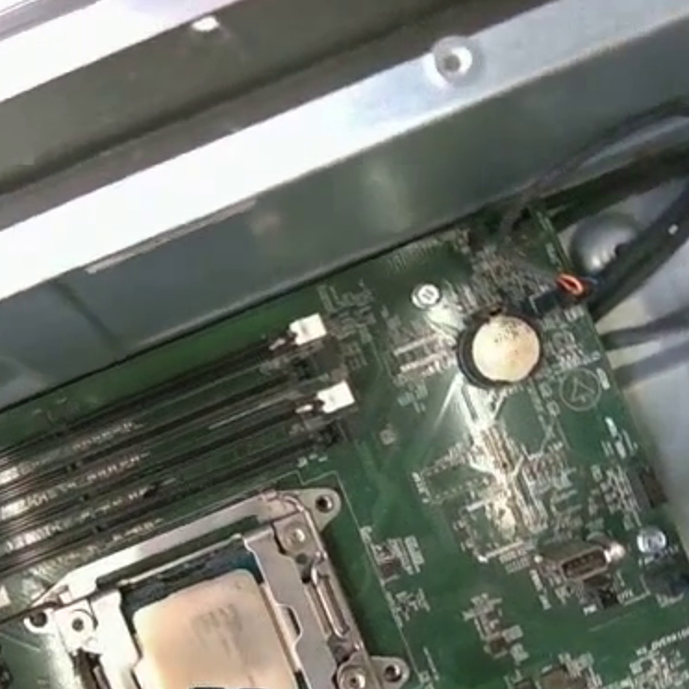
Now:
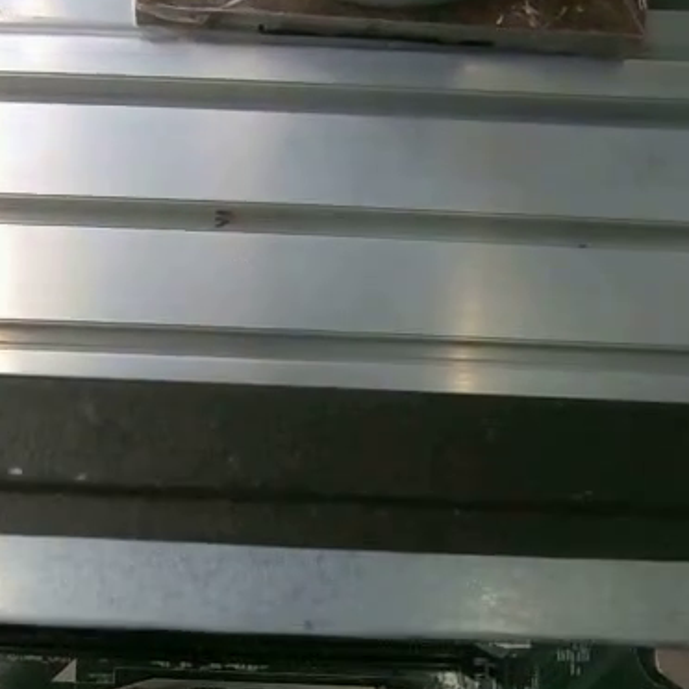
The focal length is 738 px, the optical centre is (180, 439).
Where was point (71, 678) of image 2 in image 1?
[6, 601]
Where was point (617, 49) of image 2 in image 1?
out of view
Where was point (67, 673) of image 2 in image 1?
[1, 598]
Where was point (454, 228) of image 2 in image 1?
hidden
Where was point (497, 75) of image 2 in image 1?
out of view
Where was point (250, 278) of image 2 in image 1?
hidden
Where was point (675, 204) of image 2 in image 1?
out of view
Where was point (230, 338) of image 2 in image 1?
hidden
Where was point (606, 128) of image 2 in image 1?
out of view
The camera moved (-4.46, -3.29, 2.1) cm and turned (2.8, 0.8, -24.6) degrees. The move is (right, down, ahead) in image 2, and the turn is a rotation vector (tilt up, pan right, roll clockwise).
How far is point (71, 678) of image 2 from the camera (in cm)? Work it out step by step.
Same point in image 1: (6, 601)
Lens distortion: small
Without the rotation = (6, 601) rotated by (-2.8, -0.8, 24.6) degrees = (-66, 548)
Disparity in x = -66 − 71 = -137 px
Pixels from centre = -66 − 180 = -246 px
Depth = (focal length × move right − pixels from centre × move ahead) ÷ disparity = (738 × (-4.46) − (-246) × 2.1) ÷ (-137) = (-3291.48 − (-516.6)) ÷ (-137) = -2774.88 ÷ (-137) = 20.3 cm
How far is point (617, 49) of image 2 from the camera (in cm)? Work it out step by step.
Same point in image 1: out of view, so can't triangulate
Estimated depth ≈ 22.7 cm
